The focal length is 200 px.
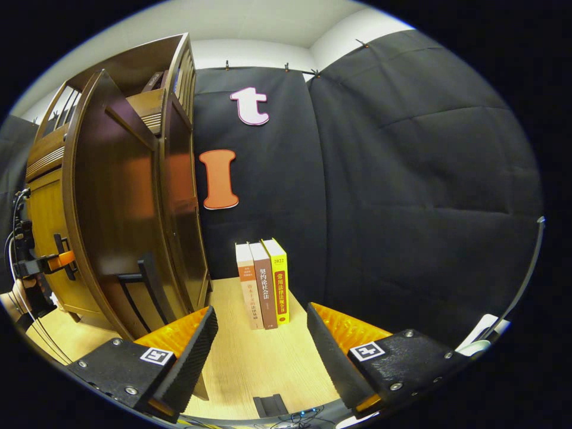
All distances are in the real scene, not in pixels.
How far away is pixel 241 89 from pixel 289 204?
0.849 meters

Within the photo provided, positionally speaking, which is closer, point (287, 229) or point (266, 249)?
point (266, 249)

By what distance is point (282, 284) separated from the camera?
0.517 m

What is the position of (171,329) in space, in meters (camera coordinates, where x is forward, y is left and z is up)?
(0.086, 0.071, -0.086)

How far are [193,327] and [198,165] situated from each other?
3.090 ft

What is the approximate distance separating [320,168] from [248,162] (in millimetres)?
421

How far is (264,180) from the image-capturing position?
101.0 centimetres

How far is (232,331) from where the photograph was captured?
51.0cm

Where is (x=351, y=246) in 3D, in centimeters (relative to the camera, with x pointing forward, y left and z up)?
(100.1, -36.8, -19.9)

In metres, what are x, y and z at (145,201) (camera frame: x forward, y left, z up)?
(0.257, 0.233, 0.026)

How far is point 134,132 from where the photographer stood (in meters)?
0.187

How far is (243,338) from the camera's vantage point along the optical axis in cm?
47.5

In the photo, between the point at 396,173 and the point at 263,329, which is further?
the point at 396,173

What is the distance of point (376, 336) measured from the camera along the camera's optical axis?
82mm

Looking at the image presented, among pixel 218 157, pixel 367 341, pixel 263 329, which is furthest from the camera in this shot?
pixel 218 157

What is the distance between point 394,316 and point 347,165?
2.994 ft

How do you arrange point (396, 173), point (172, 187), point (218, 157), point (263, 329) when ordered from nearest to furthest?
1. point (172, 187)
2. point (263, 329)
3. point (396, 173)
4. point (218, 157)

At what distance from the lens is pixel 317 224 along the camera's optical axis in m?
1.122

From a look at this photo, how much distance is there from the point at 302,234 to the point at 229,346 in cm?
79.2

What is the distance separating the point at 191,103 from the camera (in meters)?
0.660

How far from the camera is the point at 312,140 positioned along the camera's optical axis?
41.93 inches

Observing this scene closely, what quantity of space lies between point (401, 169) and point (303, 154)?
570mm

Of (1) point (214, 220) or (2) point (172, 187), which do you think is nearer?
(2) point (172, 187)
